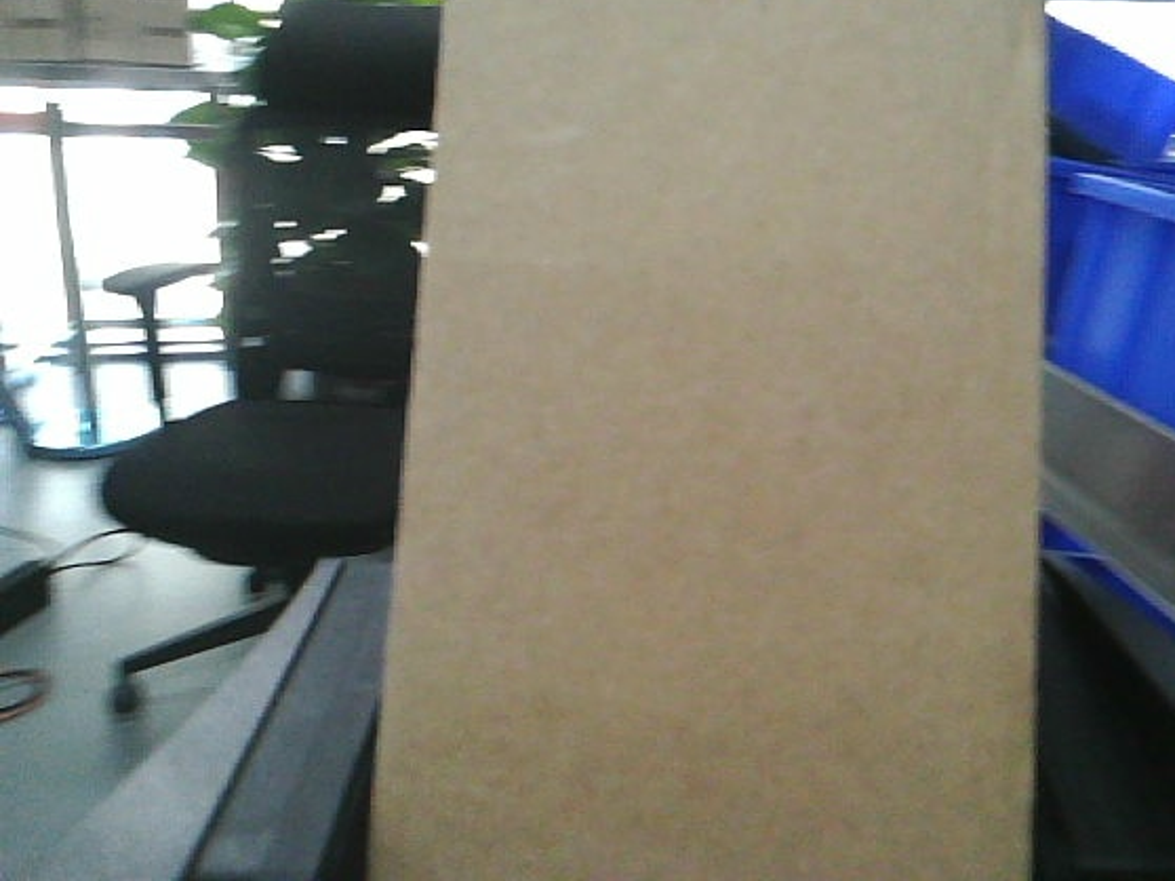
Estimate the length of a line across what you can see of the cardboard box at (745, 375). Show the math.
Actual size ≈ 4.9 cm
Edges: (415, 369), (1038, 381)
Apparent size = sqrt((1038 - 415)^2 + (381 - 369)^2) = 623 px
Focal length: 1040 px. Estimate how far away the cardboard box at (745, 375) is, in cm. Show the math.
Distance from the camera = focal length * actual size / apparent size = 1040 * 4.9 / 623 = 8.2 cm
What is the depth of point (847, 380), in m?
0.083
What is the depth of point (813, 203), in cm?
8.3
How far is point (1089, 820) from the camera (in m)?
0.077
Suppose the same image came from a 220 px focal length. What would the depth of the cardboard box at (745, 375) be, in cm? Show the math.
Distance from the camera = focal length * actual size / apparent size = 220 * 4.9 / 623 = 1.7 cm
